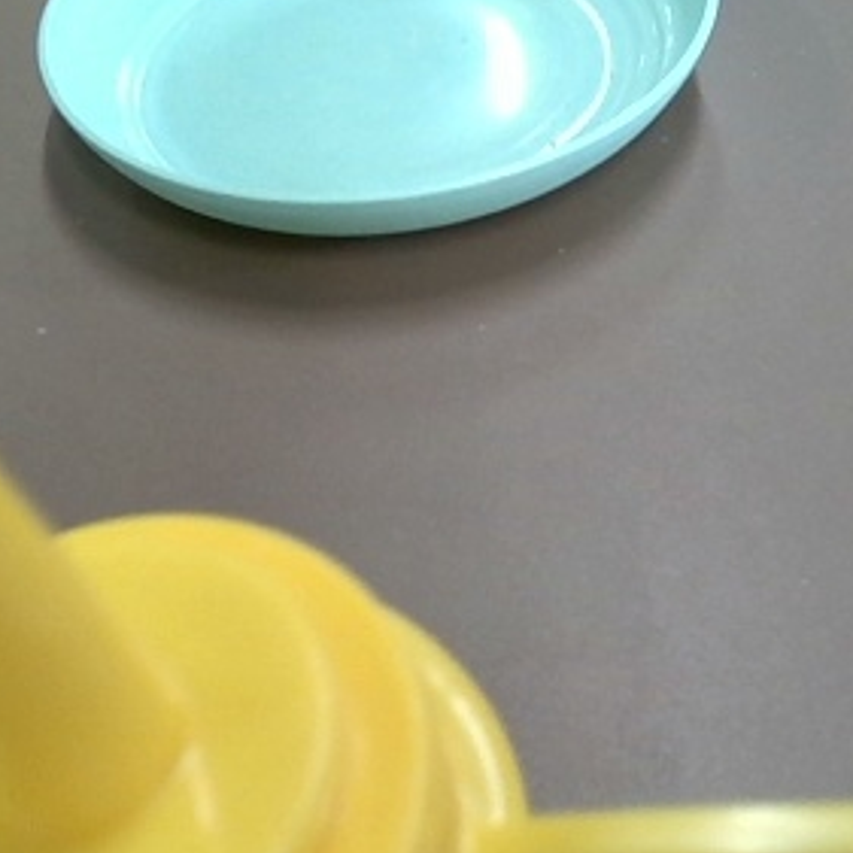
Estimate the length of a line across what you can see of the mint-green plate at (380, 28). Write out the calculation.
Actual size ≈ 19.5 cm
Opposite edges: (40, 33), (711, 33)
Size in the image = 711 - 40 = 671 px
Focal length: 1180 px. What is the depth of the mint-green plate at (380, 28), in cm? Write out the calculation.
Distance from the camera = focal length · actual size / size in the image = 1180 · 19.5 / 671 = 34.3 cm
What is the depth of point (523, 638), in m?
0.244
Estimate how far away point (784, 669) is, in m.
0.236
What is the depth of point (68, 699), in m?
0.072
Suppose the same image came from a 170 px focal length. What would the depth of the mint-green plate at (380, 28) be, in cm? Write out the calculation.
Distance from the camera = focal length · actual size / size in the image = 170 · 19.5 / 671 = 4.9 cm
